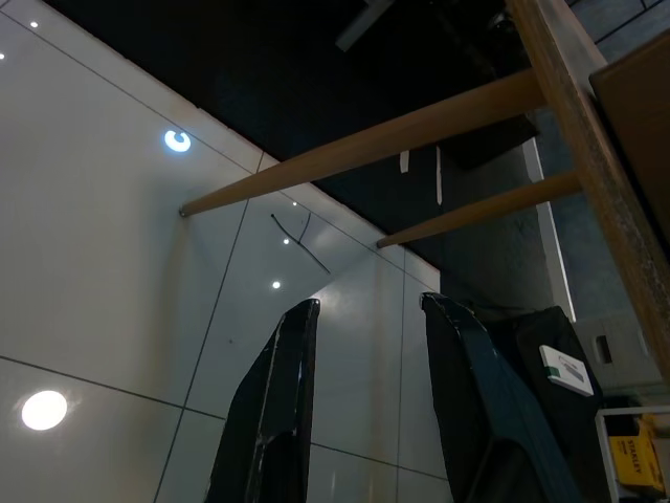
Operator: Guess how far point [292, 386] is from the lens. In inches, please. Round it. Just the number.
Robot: 3
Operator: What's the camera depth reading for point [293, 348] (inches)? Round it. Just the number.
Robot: 3
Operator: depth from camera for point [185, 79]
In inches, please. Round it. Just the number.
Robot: 39
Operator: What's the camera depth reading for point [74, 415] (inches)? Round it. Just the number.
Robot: 26
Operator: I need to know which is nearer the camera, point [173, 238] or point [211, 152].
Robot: point [173, 238]
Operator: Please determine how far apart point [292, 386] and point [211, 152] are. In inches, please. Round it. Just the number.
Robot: 41
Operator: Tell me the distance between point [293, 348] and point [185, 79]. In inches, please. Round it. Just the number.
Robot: 41
